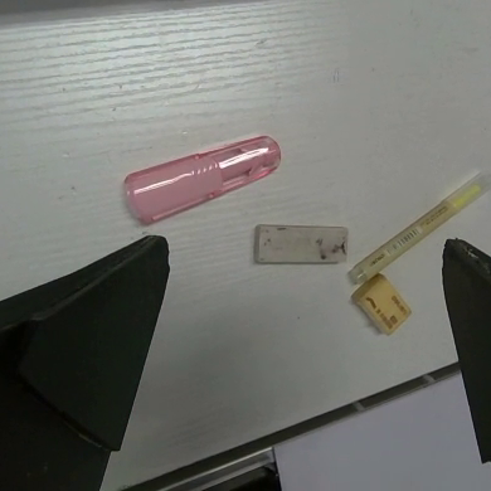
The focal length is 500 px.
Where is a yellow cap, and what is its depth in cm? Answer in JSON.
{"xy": [382, 302], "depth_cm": 30.4}
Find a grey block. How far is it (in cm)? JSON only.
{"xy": [301, 244], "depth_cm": 28.5}
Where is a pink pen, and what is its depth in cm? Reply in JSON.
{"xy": [202, 178], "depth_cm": 26.1}
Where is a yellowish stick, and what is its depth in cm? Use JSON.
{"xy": [421, 227], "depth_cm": 31.8}
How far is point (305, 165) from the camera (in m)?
0.294
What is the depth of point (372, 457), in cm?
31.7
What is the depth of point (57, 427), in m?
0.090
